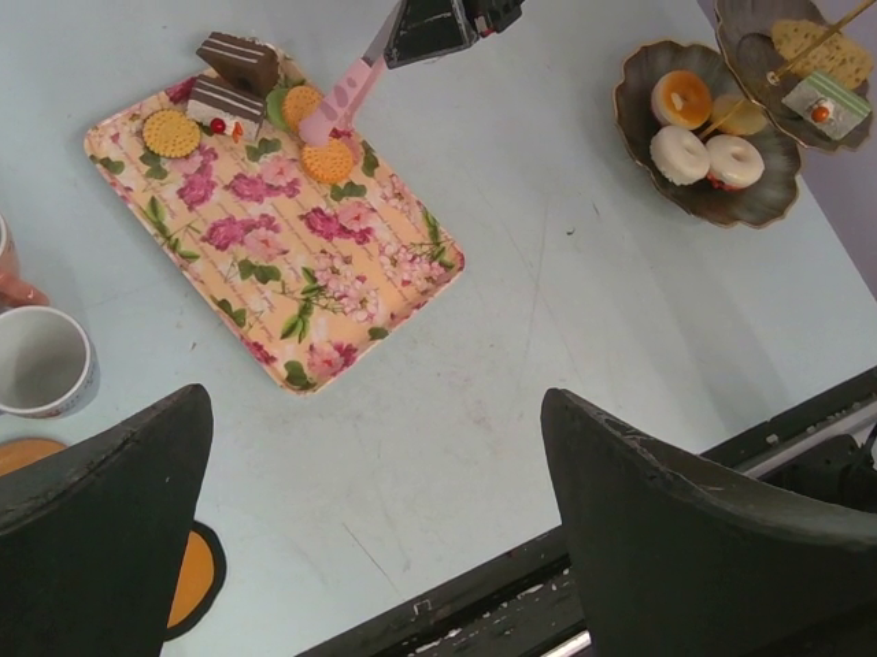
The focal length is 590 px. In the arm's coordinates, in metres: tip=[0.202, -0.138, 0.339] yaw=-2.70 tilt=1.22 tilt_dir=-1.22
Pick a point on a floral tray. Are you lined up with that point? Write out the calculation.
Floral tray: pixel (317, 260)
Where the gripper would land, going straight down: (270, 488)
Error right in the image ≈ 0.029 m
Error up in the image ≈ 0.195 m
Image right, in the arm's axes = (cos(yaw), sin(yaw)) = (cos(-2.70), sin(-2.70)) = (-0.904, -0.427)
Image up, in the arm's axes = (-sin(yaw), cos(yaw)) = (0.427, -0.904)
Move = error right × image right + error up × image up = 0.029 × (-0.904, -0.427) + 0.195 × (0.427, -0.904) = (0.057, -0.189) m
New position = tip + move = (0.202, -0.138) + (0.057, -0.189) = (0.259, -0.327) m
Distance to move = √(0.057² + (-0.189)²) = 0.197 m
Lined up (within 0.02 m)? 0.197 ≥ 0.02, so no
